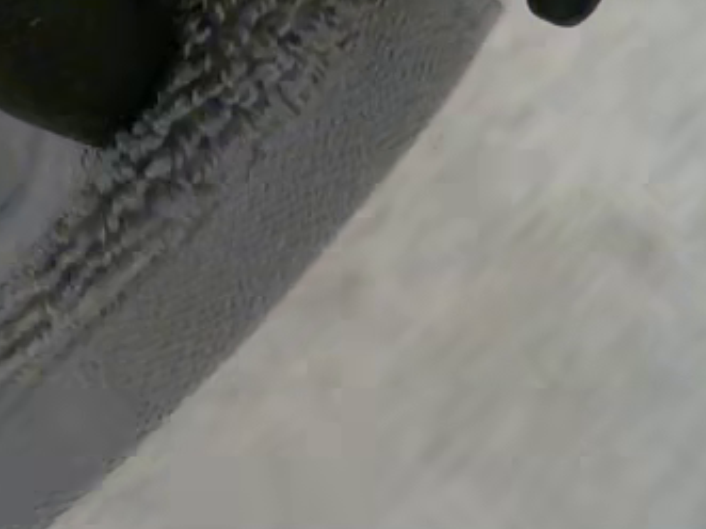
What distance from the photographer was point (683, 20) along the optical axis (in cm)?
61.6

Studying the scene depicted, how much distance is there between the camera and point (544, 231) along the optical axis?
0.588m

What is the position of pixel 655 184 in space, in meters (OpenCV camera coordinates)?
(0.199, -0.054, 0.589)

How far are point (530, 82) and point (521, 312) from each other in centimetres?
16.4

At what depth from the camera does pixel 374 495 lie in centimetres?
55.0

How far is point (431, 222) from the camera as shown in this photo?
599 mm

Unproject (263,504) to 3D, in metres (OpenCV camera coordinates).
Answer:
(-0.059, 0.154, 0.549)

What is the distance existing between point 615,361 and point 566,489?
8.7 cm

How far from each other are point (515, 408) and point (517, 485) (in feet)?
0.155

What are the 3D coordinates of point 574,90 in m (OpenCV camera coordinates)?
(0.153, -0.122, 0.607)

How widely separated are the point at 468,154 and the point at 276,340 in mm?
186

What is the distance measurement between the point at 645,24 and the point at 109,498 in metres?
0.495

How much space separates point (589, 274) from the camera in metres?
0.581

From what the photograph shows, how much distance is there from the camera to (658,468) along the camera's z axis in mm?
554

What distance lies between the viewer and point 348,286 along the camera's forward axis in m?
0.590

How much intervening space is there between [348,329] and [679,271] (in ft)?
0.709

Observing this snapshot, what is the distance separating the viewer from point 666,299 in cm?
57.5

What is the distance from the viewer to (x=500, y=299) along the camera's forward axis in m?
0.583
